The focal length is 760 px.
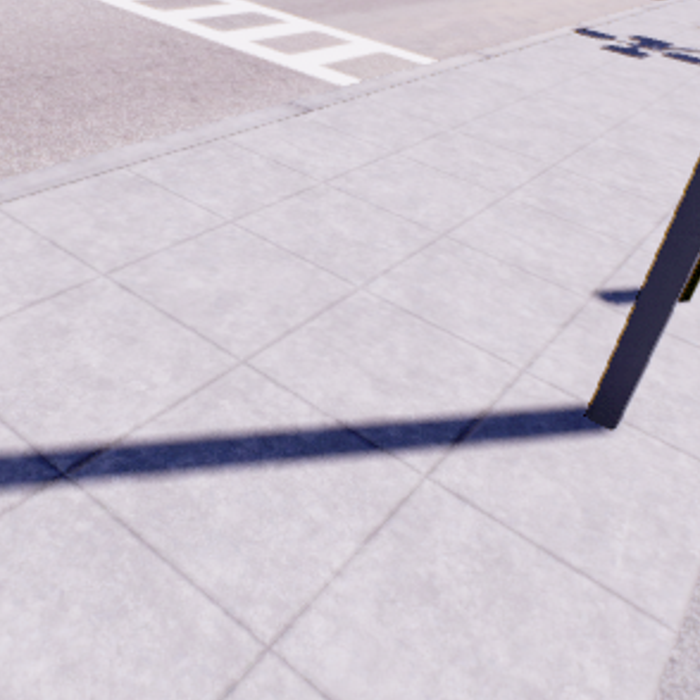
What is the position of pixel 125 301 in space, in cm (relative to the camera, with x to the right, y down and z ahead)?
(-146, -33, 478)

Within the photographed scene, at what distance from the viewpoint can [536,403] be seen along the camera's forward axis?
4.81 metres

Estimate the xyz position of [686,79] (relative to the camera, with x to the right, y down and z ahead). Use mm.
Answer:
(5654, -4659, 13182)

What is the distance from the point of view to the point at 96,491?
3537 millimetres

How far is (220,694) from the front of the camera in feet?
9.67

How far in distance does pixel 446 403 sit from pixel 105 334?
6.76 ft

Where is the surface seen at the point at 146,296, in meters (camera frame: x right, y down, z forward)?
(-1.35, -0.37, 4.87)

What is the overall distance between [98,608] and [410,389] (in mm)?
2223

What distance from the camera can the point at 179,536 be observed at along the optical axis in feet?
11.3

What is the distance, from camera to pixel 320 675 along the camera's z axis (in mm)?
3101

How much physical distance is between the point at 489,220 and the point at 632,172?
2.70 metres

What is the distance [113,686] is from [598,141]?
27.8ft

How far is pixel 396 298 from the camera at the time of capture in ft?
18.0

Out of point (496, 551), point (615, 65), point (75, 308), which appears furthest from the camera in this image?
point (615, 65)

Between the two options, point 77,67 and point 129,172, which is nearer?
point 129,172

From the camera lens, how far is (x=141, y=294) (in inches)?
192

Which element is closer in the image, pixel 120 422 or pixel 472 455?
pixel 120 422

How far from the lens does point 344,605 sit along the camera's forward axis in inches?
133

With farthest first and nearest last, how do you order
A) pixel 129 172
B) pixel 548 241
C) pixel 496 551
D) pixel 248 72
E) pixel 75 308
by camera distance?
pixel 248 72, pixel 548 241, pixel 129 172, pixel 75 308, pixel 496 551

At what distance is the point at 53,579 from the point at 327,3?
1451 centimetres

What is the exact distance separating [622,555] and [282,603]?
170cm

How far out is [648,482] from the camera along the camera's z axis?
4.44 meters

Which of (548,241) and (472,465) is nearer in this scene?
(472,465)
